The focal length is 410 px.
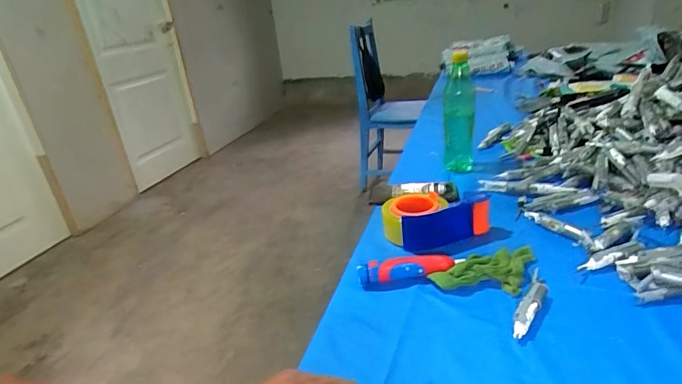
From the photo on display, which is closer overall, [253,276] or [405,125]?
[253,276]

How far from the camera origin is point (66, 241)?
2029mm

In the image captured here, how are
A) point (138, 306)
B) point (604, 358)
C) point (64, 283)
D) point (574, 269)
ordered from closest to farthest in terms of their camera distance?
point (604, 358)
point (574, 269)
point (138, 306)
point (64, 283)

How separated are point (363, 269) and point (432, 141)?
53.7cm

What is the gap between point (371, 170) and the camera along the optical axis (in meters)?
2.13

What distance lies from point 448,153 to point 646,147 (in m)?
0.34

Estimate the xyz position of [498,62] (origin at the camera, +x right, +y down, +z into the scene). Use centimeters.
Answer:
(64.1, -52.6, 164.8)

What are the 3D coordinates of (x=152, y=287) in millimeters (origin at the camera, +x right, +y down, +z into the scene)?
(-771, 390, 1656)

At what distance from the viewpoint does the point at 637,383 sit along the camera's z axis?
38.6cm

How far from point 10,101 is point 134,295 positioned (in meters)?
1.10

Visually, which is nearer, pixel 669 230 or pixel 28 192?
pixel 669 230

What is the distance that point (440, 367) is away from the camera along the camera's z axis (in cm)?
42.4

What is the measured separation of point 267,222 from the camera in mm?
2107

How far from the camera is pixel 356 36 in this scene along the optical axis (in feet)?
6.91

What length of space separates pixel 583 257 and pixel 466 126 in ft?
1.21

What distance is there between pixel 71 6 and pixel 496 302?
2539mm

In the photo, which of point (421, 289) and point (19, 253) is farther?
point (19, 253)

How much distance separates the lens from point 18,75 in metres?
1.94

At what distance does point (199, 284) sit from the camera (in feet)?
5.47

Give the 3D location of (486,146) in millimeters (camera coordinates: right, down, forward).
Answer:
(343, -106, 954)

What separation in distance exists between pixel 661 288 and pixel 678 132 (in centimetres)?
38.9

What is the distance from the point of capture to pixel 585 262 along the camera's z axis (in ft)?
1.74

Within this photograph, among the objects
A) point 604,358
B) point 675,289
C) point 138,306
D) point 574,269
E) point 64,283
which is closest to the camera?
point 604,358
